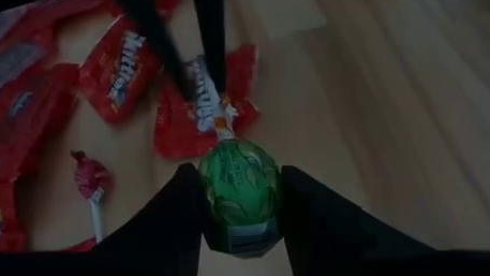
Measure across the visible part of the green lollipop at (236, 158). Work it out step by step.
Physical span ~ 2.0 cm
Edge pixels: (200, 160), (271, 157)
Apparent span = sqrt((271 - 200)**2 + (160 - 157)**2) = 71 px
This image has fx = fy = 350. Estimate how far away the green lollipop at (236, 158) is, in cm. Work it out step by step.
Distance = focal length * physical span / apparent span = 350 * 2.0 / 71 = 9.9 cm
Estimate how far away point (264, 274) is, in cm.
17.5
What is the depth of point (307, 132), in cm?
20.6
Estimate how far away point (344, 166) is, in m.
0.191
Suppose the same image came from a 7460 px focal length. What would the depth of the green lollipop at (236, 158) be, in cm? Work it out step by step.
Distance = focal length * physical span / apparent span = 7460 * 2.0 / 71 = 210.1 cm
